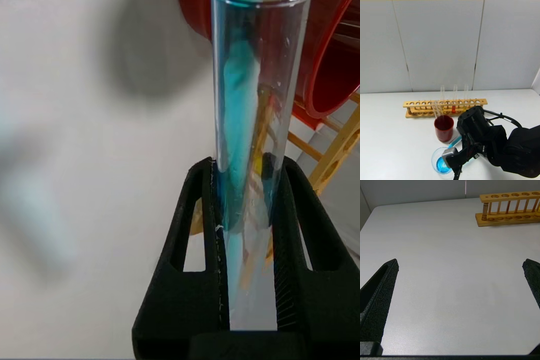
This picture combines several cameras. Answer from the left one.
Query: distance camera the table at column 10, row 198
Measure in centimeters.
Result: Around 18.4 centimeters.
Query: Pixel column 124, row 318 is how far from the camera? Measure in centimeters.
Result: It's 39.9 centimeters away.
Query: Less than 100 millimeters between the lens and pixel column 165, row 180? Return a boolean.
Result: False
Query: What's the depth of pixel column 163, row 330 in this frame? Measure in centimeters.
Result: Roughly 7.8 centimeters.
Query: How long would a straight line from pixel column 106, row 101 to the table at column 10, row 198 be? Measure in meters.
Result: About 0.070 meters, straight-line.
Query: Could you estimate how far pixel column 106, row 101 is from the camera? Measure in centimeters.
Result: Its depth is about 18.7 centimeters.
